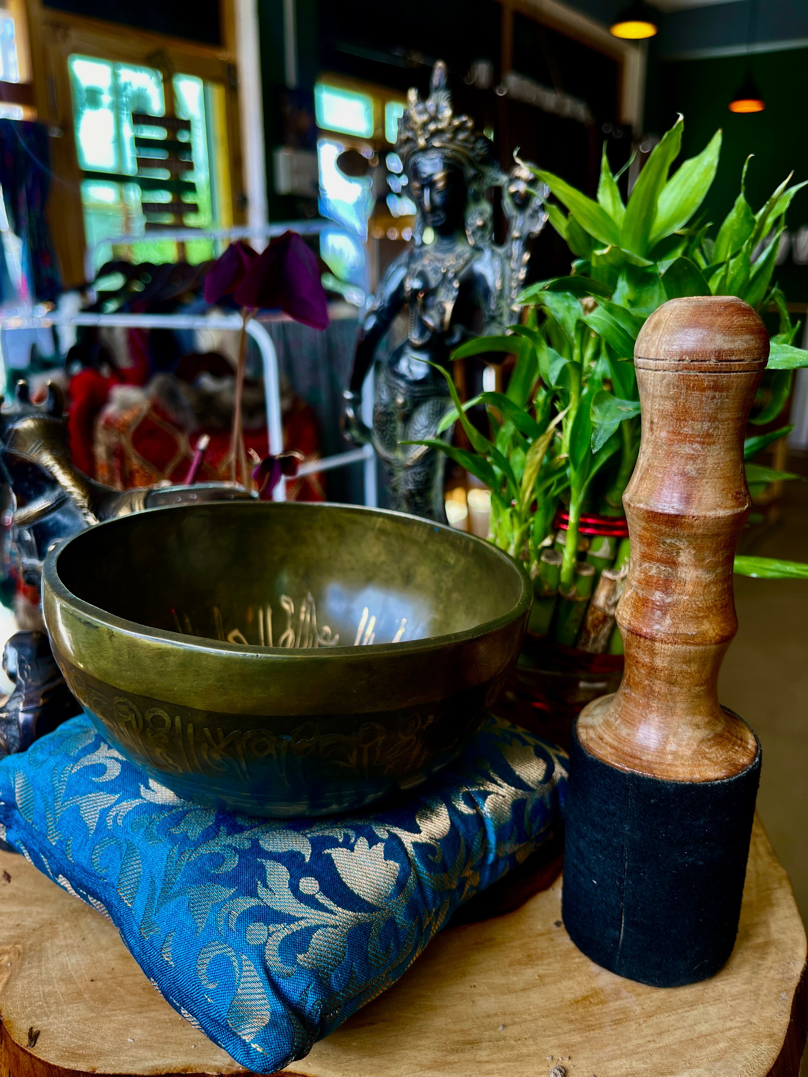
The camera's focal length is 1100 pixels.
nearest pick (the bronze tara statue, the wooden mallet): The wooden mallet
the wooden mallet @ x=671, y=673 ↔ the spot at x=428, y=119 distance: 377 mm
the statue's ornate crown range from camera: 601 mm
